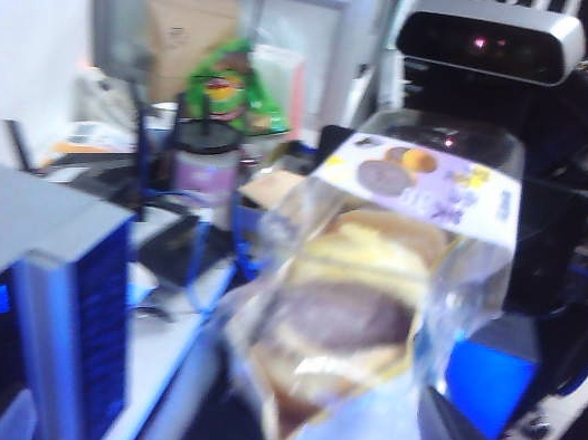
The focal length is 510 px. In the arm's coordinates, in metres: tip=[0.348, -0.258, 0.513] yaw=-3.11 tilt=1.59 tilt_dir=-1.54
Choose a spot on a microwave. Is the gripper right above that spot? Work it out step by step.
Microwave: pixel (18, 289)
Where the gripper would land: below the picture
Offset right in the picture ≈ -0.156 m
Offset up in the picture ≈ 0.212 m
Picture right, in the arm's axes = (cos(yaw), sin(yaw)) = (cos(-3.11), sin(-3.11)) = (-1.000, -0.032)
Picture up, in the arm's axes = (-sin(yaw), cos(yaw)) = (0.032, -1.000)
Move = offset right * picture right + offset up * picture up = -0.156 * (-1.000, -0.032) + 0.212 * (0.032, -1.000) = (0.163, -0.207) m
Target = tip + move = (0.348, -0.258) + (0.163, -0.207) = (0.511, -0.465) m
Length of the move = sqrt(0.163^2 + (-0.207)^2) = 0.263 m
Lined up (within 0.02 m)? 0.263 >= 0.02, so no
